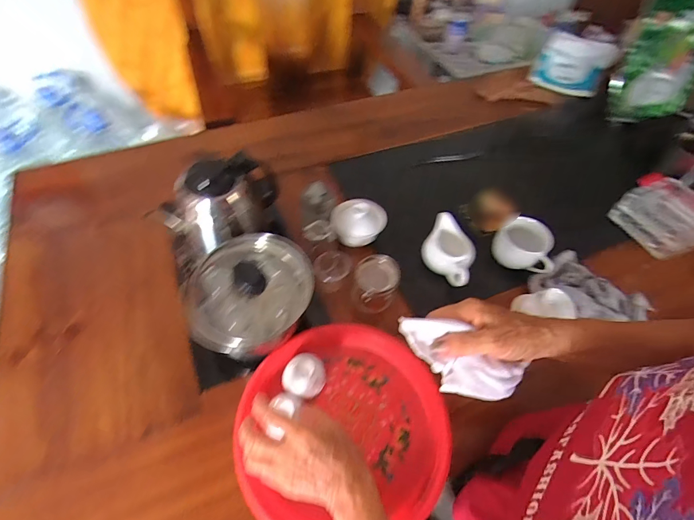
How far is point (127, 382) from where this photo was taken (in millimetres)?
499

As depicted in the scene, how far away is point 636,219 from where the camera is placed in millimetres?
673

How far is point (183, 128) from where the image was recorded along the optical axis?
5.015 feet

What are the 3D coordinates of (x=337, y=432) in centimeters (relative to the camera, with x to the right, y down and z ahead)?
(-0.9, 18.0, 38.3)

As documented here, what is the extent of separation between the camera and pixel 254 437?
37.8cm

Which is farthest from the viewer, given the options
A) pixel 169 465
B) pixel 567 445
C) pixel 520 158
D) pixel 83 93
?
pixel 83 93

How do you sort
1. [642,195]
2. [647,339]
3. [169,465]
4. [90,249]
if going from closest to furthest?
[647,339] → [169,465] → [90,249] → [642,195]

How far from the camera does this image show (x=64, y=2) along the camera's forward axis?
1200 millimetres

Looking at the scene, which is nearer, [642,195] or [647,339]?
[647,339]

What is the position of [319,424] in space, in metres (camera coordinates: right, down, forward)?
(-0.029, 0.171, 0.383)

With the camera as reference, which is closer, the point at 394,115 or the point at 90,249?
the point at 90,249

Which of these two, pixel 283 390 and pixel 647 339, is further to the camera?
pixel 283 390

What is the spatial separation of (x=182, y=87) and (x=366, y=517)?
5.064ft

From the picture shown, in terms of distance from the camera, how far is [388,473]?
0.442 m

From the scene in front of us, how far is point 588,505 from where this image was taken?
24.3 centimetres

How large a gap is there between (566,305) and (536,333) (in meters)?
0.226

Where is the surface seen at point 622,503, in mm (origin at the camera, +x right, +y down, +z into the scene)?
(168, 149, 225)

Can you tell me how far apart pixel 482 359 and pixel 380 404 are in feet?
0.617

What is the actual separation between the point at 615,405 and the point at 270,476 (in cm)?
31.4

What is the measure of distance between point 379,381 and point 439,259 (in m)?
0.216

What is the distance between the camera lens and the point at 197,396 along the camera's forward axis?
0.488 metres

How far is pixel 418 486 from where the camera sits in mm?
436

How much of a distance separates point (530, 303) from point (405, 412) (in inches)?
9.49
